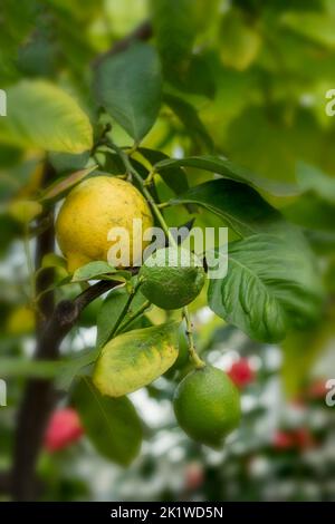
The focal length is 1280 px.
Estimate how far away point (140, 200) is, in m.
0.98
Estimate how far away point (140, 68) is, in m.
1.13
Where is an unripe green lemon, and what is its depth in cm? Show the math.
Position in the image: (207, 406)
Edge pixels: (202, 368), (214, 447)
Span in pixels = √((214 - 202)² + (447 - 368)²) = 80 px
True span ≈ 6.0 cm
Distance = focal length × true span / span in pixels = 1280 × 6.0 / 80 = 96.0 cm
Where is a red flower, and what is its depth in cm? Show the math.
Position in the image: (63, 429)
Edge pixels: (49, 450), (74, 409)
Span in pixels = √((74 - 49)² + (450 - 409)²) = 48 px
True span ≈ 7.9 cm
Distance = focal length × true span / span in pixels = 1280 × 7.9 / 48 = 210.7 cm
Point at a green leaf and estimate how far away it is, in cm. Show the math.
Position in the image: (230, 173)
Edge pixels: (159, 162), (298, 191)
Span in pixels = √((298 - 159)² + (191 - 162)²) = 142 px
True span ≈ 10.8 cm
Distance = focal length × true span / span in pixels = 1280 × 10.8 / 142 = 97.4 cm
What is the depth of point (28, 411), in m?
1.43
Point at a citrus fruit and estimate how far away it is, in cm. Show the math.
Position in the image: (98, 219)
Edge pixels: (61, 250), (135, 188)
Span in pixels = √((135 - 61)² + (250 - 188)²) = 97 px
True span ≈ 7.3 cm
Distance = focal length × true span / span in pixels = 1280 × 7.3 / 97 = 96.3 cm
